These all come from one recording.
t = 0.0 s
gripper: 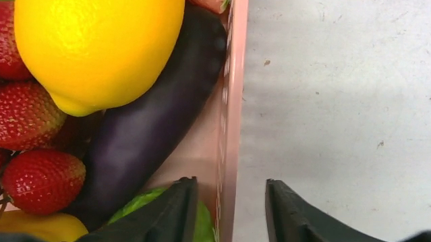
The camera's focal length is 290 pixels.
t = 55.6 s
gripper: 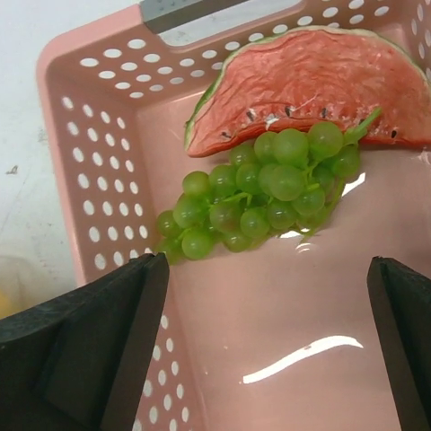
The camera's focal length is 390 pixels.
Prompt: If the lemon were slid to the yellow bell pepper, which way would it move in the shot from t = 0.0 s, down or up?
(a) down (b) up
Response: (a)

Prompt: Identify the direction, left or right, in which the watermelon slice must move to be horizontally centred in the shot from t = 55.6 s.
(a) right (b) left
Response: (b)

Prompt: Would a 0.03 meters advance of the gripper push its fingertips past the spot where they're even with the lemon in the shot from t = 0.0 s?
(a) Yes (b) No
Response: (a)

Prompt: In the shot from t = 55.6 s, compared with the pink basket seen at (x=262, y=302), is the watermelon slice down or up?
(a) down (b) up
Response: (b)

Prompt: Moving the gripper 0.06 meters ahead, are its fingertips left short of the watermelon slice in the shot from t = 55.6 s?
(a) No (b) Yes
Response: (b)

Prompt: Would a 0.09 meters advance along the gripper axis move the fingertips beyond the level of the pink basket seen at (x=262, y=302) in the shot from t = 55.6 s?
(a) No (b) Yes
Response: (b)

